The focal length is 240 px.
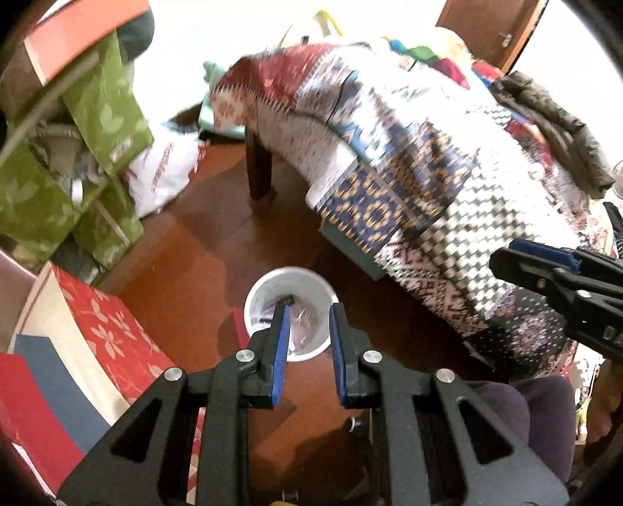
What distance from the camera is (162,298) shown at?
1.940 ft

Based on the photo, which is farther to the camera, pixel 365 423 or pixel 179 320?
pixel 179 320

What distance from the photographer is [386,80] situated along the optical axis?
315mm

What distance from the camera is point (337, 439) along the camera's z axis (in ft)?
1.67

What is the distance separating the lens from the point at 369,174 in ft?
1.10

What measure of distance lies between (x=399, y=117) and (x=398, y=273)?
25.3 centimetres

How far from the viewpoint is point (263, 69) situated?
0.33 m

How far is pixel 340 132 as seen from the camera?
1.006 ft

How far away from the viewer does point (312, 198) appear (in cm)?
34.5

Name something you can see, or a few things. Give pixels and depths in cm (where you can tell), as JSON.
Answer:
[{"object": "wooden floor", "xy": [203, 249], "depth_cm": 67.3}, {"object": "patchwork-covered table", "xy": [409, 164], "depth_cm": 31.9}, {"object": "white bin", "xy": [257, 308]}]

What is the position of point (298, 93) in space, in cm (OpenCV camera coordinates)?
(-2.3, -25.5, 32.8)

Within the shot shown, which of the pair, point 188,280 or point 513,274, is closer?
point 513,274

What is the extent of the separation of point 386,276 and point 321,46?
25.53 inches

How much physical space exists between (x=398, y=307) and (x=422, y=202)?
1.449 ft

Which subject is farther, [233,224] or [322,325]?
[233,224]

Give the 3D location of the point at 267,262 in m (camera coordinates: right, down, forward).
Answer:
(-0.130, 0.034, 0.691)

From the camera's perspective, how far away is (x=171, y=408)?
0.05 m

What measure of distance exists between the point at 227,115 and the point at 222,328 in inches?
21.06
